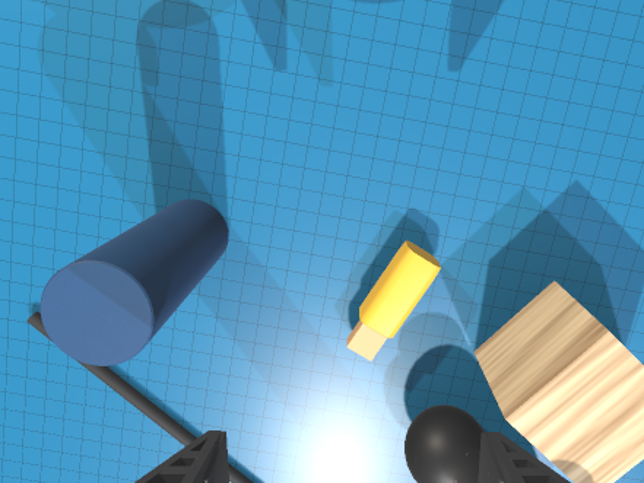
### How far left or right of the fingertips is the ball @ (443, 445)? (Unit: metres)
0.039 m to the right

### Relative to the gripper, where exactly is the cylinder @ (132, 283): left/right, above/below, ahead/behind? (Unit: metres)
0.065 m to the left, then 0.038 m up, then 0.025 m forward

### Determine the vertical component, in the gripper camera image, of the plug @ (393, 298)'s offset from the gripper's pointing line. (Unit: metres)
0.003 m up

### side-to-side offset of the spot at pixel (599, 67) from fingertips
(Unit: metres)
0.107 m to the right

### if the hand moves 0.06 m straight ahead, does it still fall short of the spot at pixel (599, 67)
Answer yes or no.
yes

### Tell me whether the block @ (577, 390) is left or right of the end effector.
right

